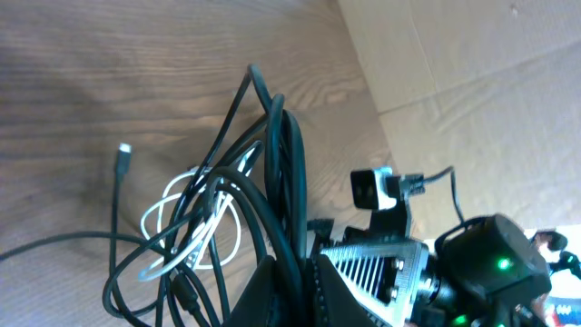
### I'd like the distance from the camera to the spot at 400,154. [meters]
The spot at 400,154 sits about 0.867 m away.

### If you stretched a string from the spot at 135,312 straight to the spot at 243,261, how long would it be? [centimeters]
About 13.7 cm, straight-line.

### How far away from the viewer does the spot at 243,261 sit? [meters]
The camera is 0.378 m from the spot at 243,261.

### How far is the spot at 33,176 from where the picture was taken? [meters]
I'd estimate 0.236 m.

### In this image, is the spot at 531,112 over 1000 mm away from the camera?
no

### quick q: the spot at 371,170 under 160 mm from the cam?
no

